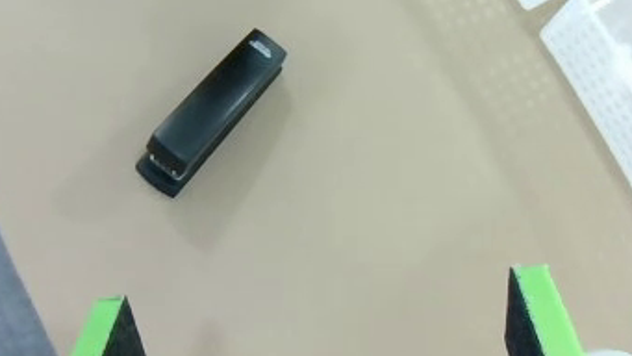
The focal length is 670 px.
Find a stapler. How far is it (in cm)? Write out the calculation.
Location: (212, 112)
Edges: (148, 183), (270, 39)
Size in the image = sqrt((270 - 148)^2 + (183 - 39)^2) = 189 px
Actual size: about 12.0 cm
Distance from the camera = focal length * actual size / size in the image = 670 * 12.0 / 189 = 42.5 cm
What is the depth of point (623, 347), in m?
0.446
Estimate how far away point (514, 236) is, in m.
0.462
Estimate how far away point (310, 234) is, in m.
0.435
